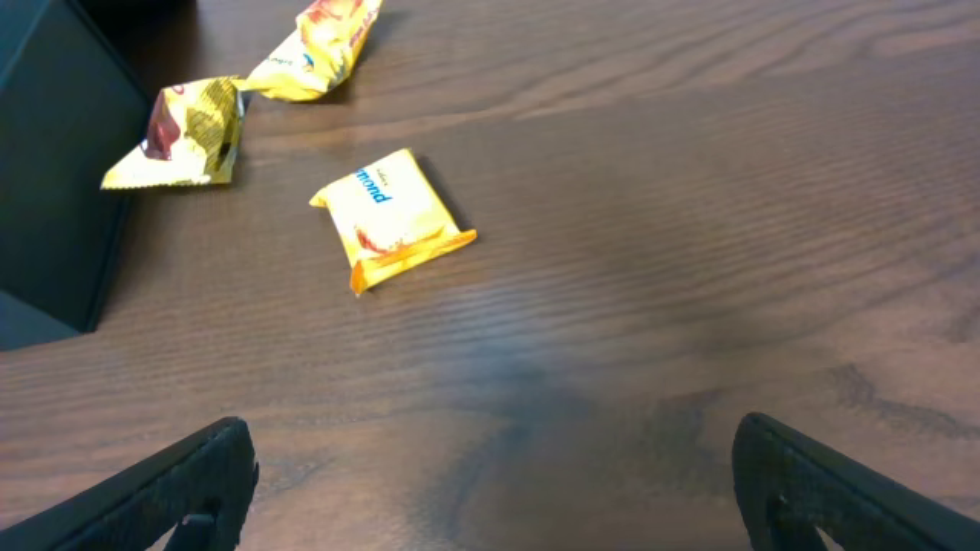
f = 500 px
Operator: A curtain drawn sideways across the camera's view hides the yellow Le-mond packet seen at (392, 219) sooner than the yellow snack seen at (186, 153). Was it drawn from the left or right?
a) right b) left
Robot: a)
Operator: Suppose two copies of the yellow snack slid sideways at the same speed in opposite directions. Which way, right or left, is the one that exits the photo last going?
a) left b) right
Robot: b)
